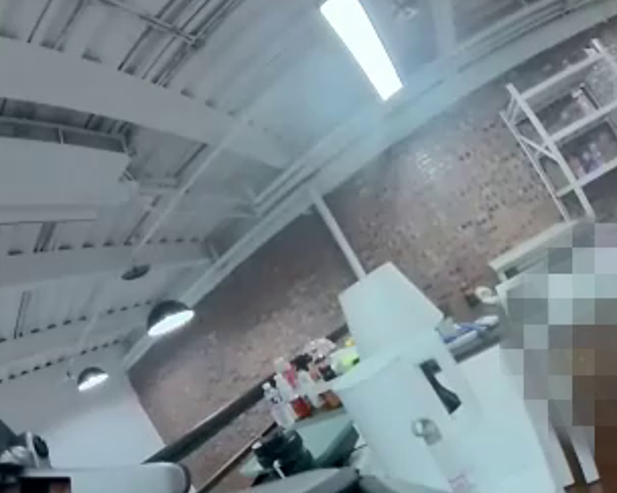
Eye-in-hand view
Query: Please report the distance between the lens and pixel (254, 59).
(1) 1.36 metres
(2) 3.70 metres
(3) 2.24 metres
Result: 3
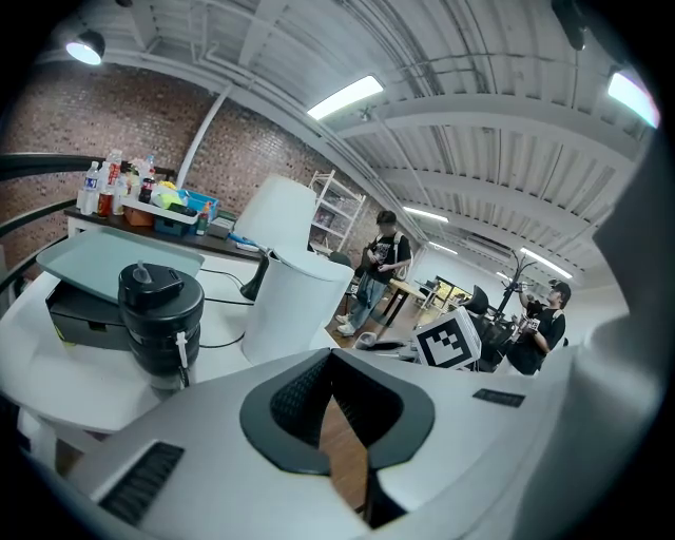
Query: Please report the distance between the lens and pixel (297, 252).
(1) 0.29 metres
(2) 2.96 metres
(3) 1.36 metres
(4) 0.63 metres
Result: 1
